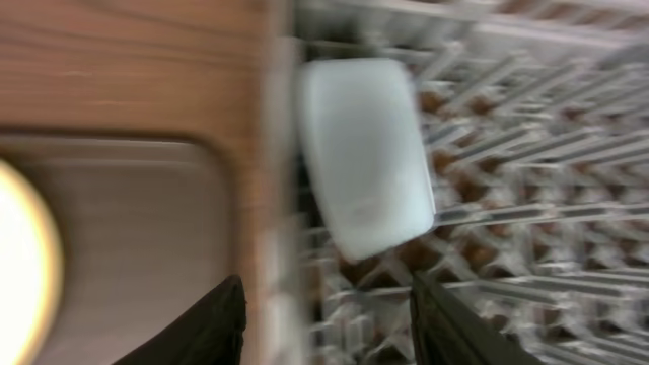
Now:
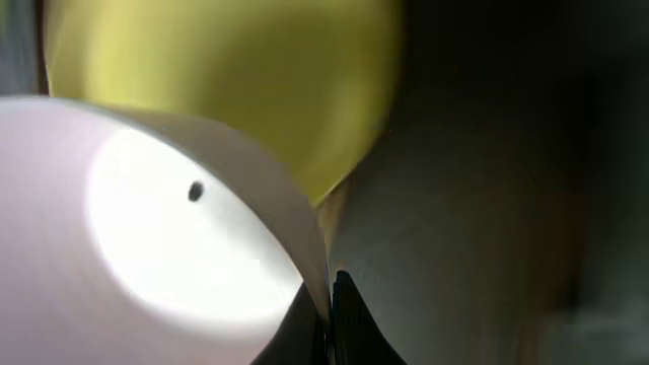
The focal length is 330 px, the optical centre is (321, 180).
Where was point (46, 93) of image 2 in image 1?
out of view
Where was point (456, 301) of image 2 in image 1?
out of view
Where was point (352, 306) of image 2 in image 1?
on the gripper
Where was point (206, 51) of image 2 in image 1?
out of view
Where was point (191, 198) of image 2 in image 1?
out of view
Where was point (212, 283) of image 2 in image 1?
out of view
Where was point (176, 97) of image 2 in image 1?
out of view
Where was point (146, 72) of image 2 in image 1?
out of view
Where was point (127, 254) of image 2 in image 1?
out of view
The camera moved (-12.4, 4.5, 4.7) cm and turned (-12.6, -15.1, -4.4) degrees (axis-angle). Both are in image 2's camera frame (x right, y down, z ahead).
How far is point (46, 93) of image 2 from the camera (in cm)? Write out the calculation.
Match in image 1: out of view, so can't triangulate
Depth ≈ 21.5 cm
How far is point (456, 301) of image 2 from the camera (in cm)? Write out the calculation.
Match in image 1: out of view, so can't triangulate
Depth ≈ 21.3 cm
